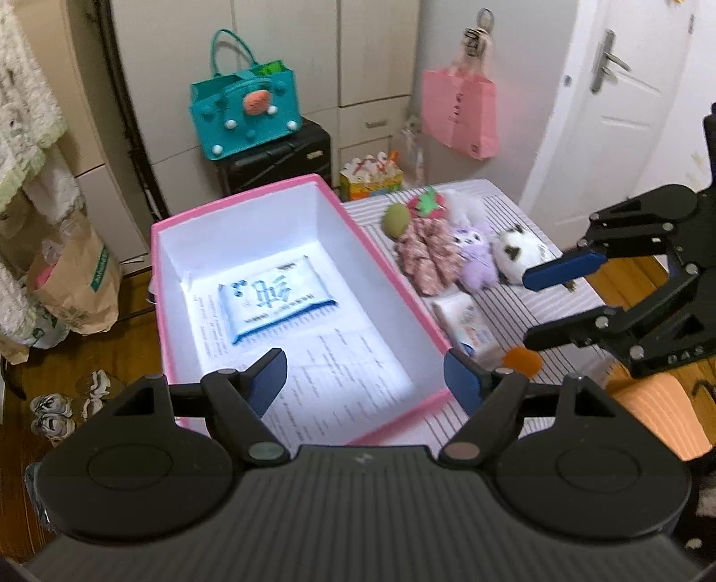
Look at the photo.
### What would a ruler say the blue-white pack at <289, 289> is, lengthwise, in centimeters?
12.1 cm

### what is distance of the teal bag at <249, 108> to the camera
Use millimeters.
734 mm

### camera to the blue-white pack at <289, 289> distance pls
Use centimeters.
37.5 cm

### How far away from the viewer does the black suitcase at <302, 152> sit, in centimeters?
91.6 cm

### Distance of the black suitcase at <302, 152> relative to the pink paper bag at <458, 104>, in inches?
20.8 in

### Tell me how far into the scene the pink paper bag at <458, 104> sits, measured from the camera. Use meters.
0.947 m

